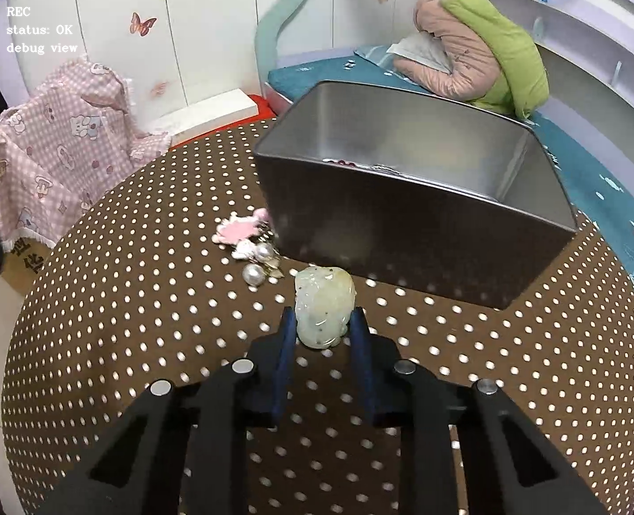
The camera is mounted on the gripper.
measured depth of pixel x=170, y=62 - 33.8 in
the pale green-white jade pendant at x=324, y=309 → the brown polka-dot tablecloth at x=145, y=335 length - 4.0 in
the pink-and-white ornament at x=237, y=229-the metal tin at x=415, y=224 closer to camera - The metal tin
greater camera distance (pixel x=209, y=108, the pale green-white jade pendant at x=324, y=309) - Pixel x=209, y=108
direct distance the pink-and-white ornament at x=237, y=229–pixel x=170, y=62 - 49.7 in
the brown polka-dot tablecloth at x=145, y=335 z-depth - 5.0 in
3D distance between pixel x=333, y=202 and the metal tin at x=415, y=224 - 1.3 in
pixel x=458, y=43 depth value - 28.1 in
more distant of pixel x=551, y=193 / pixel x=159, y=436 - Pixel x=551, y=193
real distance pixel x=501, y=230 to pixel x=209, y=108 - 48.3 in
